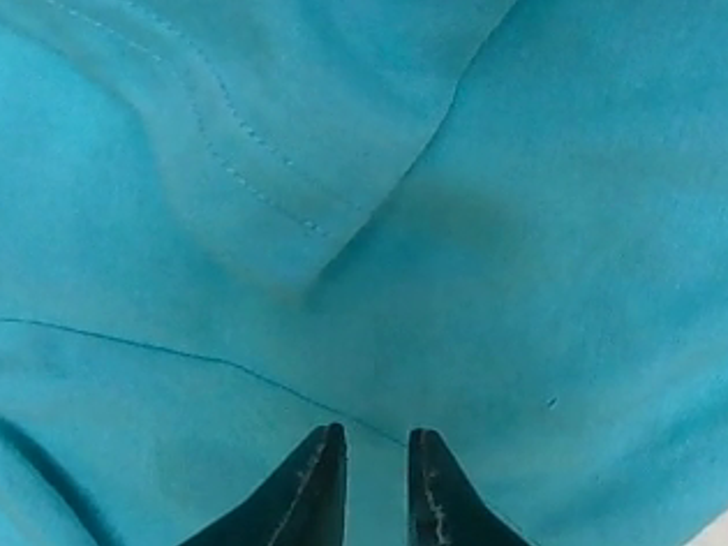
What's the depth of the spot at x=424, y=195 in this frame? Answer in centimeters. 14.9 cm
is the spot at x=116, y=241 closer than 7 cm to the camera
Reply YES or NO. NO
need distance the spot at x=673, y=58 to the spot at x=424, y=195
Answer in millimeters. 44 mm
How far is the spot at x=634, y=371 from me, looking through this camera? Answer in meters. 0.150 m
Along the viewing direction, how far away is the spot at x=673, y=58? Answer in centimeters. 13.9 cm
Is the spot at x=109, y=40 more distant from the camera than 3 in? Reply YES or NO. YES
